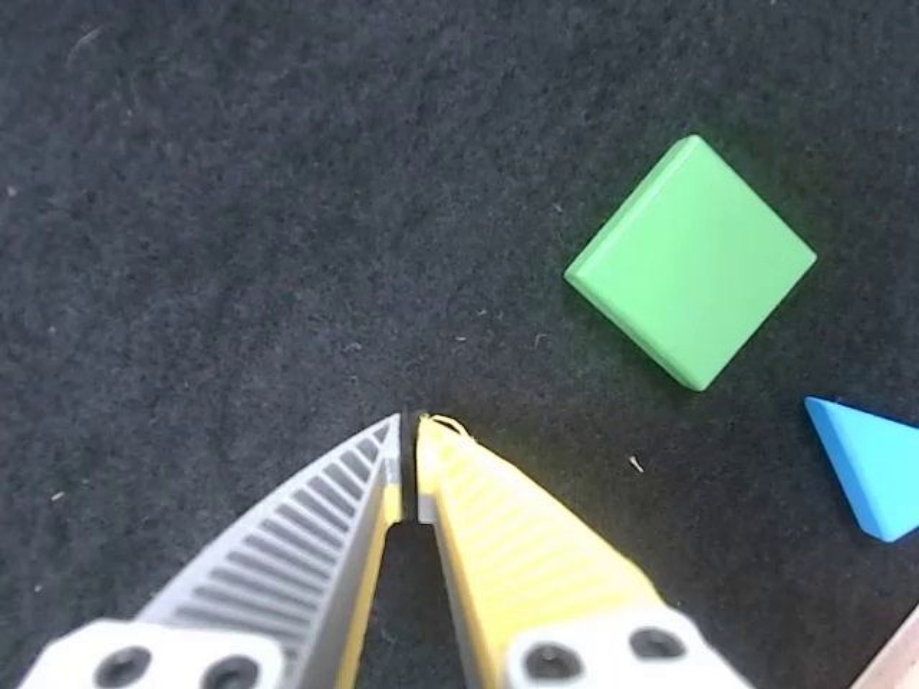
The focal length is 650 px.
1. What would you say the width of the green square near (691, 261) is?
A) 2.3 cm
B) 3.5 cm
B
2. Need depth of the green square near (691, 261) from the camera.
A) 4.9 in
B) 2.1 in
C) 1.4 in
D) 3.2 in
A
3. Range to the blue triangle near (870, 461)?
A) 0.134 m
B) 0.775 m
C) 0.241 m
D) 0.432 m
A
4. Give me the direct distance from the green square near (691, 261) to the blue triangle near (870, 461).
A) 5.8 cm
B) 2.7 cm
A
